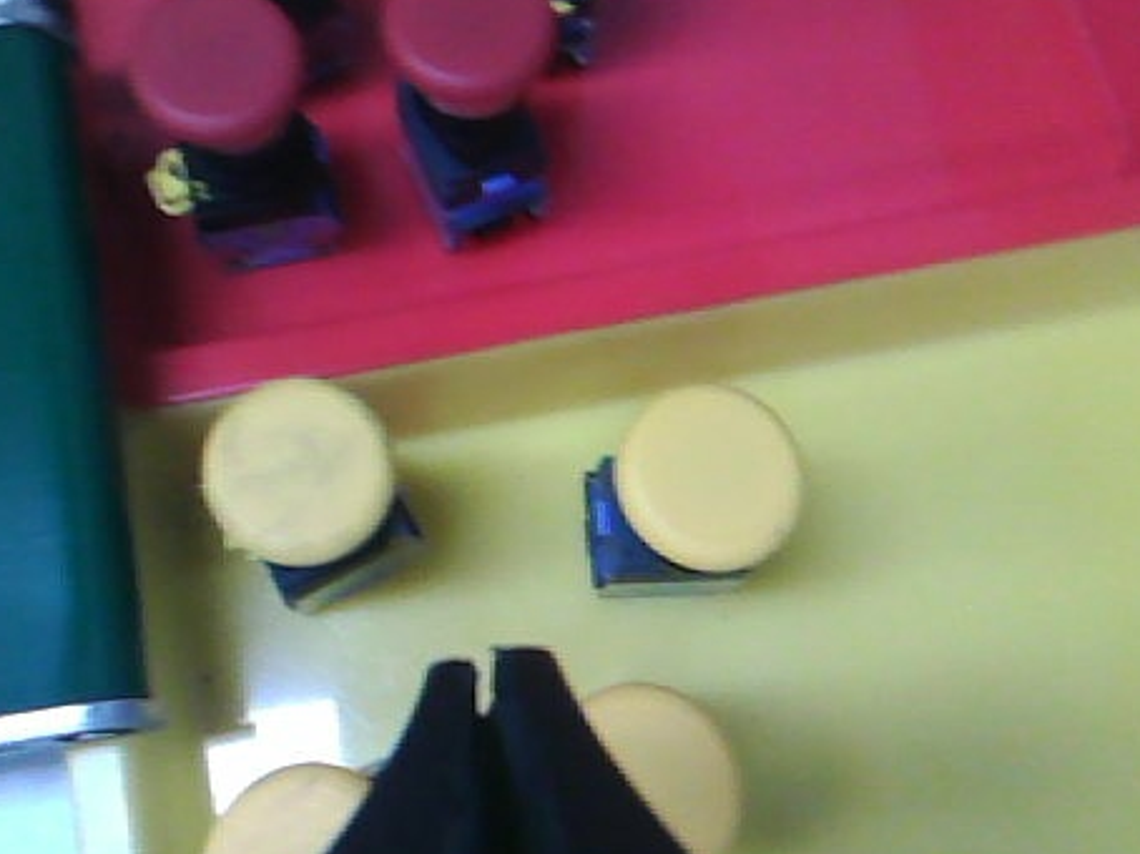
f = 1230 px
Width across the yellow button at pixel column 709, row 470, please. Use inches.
1.5
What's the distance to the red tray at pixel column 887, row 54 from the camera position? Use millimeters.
365
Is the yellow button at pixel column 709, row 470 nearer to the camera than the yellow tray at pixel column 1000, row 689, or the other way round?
yellow button
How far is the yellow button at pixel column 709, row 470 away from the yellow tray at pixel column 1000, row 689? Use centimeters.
11.8
